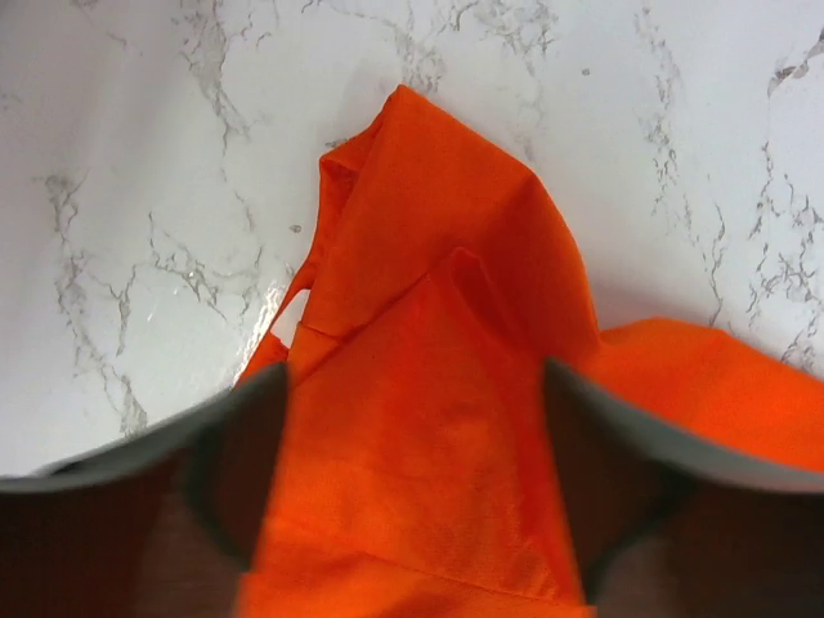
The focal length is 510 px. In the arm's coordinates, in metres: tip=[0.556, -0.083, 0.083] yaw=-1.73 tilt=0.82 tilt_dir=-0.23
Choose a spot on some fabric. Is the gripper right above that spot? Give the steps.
Fabric: at (416, 505)
Going straight down, the gripper lands at: (405, 350)
Offset right in the image ≈ 0.004 m
Offset up in the image ≈ -0.062 m
Image right, in the arm's axes = (cos(yaw), sin(yaw)) = (cos(-1.73), sin(-1.73)) = (-0.159, -0.987)
Image up, in the arm's axes = (-sin(yaw), cos(yaw)) = (0.987, -0.159)
Move = offset right * image right + offset up * image up = 0.004 * (-0.159, -0.987) + (-0.062) * (0.987, -0.159) = (-0.062, 0.006) m
New position = tip + move = (0.556, -0.083) + (-0.062, 0.006) = (0.494, -0.077) m
Distance to move = sqrt((-0.062)^2 + 0.006^2) = 0.062 m
Lined up (within 0.02 m)? 0.062 >= 0.02, so no
